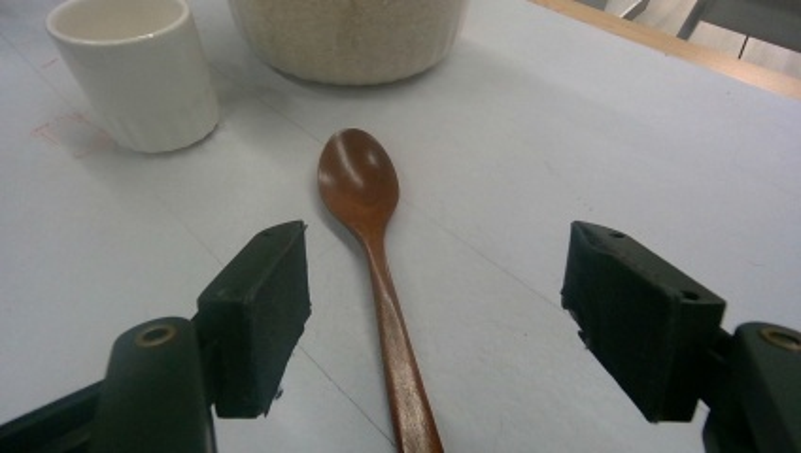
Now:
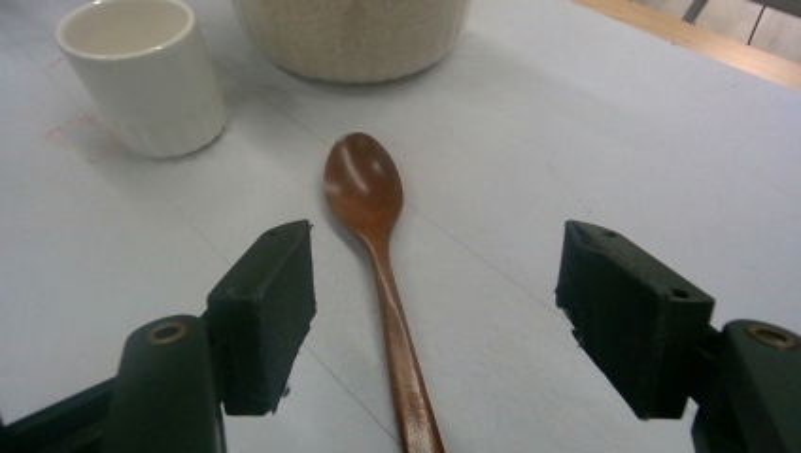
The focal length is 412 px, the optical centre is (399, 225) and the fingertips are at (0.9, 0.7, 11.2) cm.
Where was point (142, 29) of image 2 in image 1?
[135, 17]
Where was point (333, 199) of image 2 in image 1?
[327, 192]
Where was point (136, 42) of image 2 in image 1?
[129, 29]
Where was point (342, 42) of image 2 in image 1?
[338, 40]
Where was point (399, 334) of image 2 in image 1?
[394, 329]
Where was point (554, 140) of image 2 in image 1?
[552, 141]
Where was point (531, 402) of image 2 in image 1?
[537, 402]
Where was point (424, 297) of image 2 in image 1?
[420, 292]
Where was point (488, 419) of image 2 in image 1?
[490, 419]
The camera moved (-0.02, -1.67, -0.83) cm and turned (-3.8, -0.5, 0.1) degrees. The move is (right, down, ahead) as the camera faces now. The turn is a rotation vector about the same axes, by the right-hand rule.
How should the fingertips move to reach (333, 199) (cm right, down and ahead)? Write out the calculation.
Match in image 1: (327, 192)
Lens distortion: small
With the camera's turn undone = (327, 192) rotated by (3.8, 0.5, -0.1) degrees = (330, 165)
Shift in y = 165 - 199 = -34 px
Pixels from centre = 165 - 225 = -60 px
Depth = (focal length × move down - pixels from centre × move ahead) / shift = (412 × (-1.67) - (-60) × (-0.83)) / (-34) = (-688.04 - 49.8) / (-34) = -737.84 / (-34) = 21.7 cm
Right of the camera = (x - centre x) × depth / focal length = (333 - 399) × 21.7 / 412 = -3.5 cm
Down from the camera = (y - centre y) × depth / focal length = (199 - 225) × 21.7 / 412 = -1.4 cm
Offset = (right, down, depth) - fingertips = (-3.5, -1.4, 21.7) - (0.9, 0.7, 11.2) = (-4.4, -2.1, 10.5) cm
Between the fingers? no
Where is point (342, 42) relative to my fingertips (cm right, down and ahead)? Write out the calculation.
Match in image 1: (338, 40)
Lens distortion: small
With the camera's turn undone = (338, 40) rotated by (3.8, 0.5, -0.1) degrees = (339, 6)
Shift in y = 6 - 42 = -36 px
Pixels from centre = 6 - 225 = -219 px
Depth = (focal length × move down - pixels from centre × move ahead) / shift = (412 × (-1.67) - (-219) × (-0.83)) / (-36) = (-688.04 - 181.77) / (-36) = -869.81 / (-36) = 24.2 cm
Right of the camera = (x - centre x) × depth / focal length = (342 - 399) × 24.2 / 412 = -3.3 cm
Down from the camera = (y - centre y) × depth / focal length = (42 - 225) × 24.2 / 412 = -10.7 cm
Offset = (right, down, depth) - fingertips = (-3.3, -10.7, 24.2) - (0.9, 0.7, 11.2) = (-4.2, -11.4, 13.0) cm
Between the fingers? no
